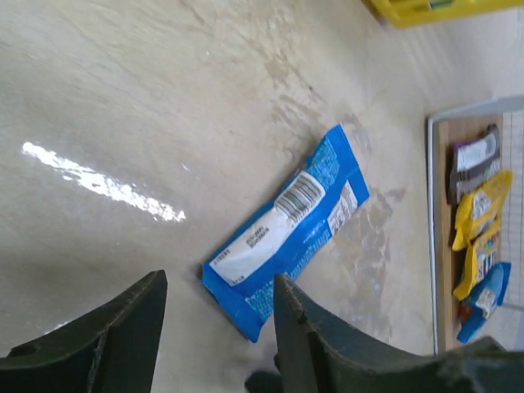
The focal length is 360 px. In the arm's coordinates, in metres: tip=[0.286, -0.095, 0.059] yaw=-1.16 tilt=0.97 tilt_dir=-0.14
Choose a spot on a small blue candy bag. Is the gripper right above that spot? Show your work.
Small blue candy bag: at (292, 228)
Spot straight below the gripper: (164, 263)
Offset right in the picture ≈ 0.074 m
Offset up in the picture ≈ 0.016 m
Picture right, in the arm's axes = (cos(yaw), sin(yaw)) = (cos(-1.16), sin(-1.16)) = (0.399, -0.917)
Picture up, in the arm's axes = (-sin(yaw), cos(yaw)) = (0.917, 0.399)
Move = offset right × picture right + offset up × picture up = 0.074 × (0.399, -0.917) + 0.016 × (0.917, 0.399) = (0.044, -0.061) m
Target = tip + move = (0.286, -0.095) + (0.044, -0.061) = (0.330, -0.156) m
Distance to move = √(0.044² + (-0.061)²) = 0.075 m
Lined up (within 0.02 m)? 0.075 ≥ 0.02, so no
